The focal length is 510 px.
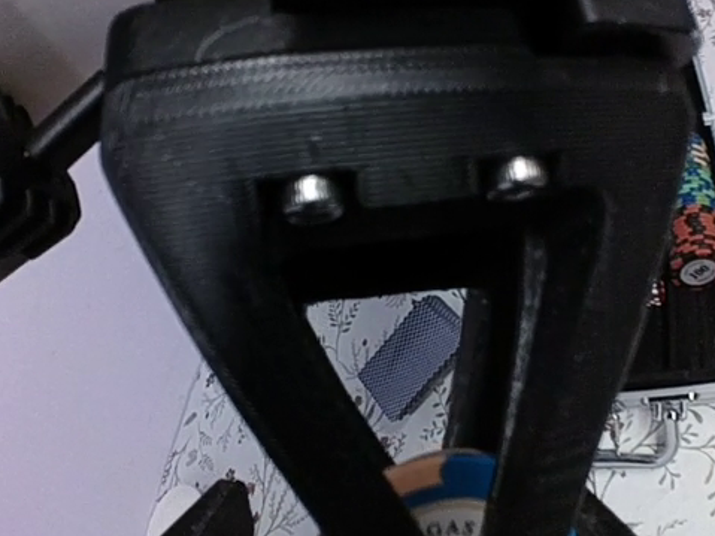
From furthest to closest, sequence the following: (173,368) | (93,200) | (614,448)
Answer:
(173,368)
(93,200)
(614,448)

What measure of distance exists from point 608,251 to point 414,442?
1.196ft

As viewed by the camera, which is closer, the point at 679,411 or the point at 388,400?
the point at 679,411

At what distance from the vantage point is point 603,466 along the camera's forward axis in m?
0.279

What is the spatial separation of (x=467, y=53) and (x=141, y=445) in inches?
25.48

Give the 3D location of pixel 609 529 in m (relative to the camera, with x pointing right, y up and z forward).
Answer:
(0.040, -0.043, 0.069)

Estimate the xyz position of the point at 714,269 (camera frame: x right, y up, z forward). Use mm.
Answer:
(222, -3, 264)

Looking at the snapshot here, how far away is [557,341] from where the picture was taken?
0.053 metres

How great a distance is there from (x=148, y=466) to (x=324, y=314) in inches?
12.17

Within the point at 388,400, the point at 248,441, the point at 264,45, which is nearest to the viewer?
the point at 264,45

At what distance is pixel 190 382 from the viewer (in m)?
0.637

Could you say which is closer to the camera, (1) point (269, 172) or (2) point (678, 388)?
(1) point (269, 172)

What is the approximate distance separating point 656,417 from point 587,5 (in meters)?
0.308

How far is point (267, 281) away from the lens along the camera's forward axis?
0.153 ft

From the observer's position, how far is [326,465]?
0.052 metres

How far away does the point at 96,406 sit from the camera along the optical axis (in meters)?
0.538

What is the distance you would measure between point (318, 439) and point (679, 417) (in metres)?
0.297

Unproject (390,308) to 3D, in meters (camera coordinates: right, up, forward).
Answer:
(0.031, -0.038, 0.475)

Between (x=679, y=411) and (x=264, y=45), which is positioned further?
(x=679, y=411)

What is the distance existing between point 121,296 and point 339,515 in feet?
1.976

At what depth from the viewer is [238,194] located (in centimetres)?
4.3

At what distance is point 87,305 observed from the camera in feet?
1.795

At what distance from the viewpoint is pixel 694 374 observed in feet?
0.781
